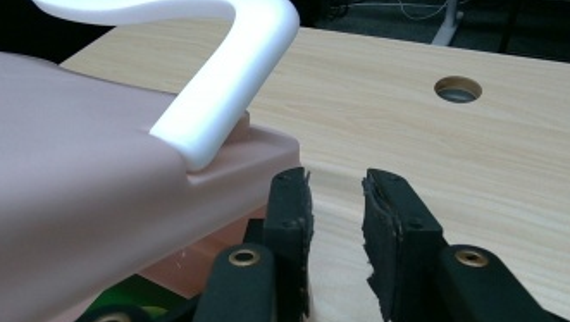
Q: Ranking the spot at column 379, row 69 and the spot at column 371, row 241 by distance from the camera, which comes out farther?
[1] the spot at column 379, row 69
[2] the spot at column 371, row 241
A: 1
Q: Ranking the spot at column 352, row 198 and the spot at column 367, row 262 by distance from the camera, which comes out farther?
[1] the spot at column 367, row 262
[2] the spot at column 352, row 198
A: 2
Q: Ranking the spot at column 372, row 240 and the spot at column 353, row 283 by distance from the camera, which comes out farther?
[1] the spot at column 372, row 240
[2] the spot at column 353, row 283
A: 2
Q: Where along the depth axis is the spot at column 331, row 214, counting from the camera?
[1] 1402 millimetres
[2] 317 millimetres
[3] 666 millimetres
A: 2
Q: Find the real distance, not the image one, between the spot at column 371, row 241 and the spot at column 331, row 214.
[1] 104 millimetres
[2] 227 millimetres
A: 2
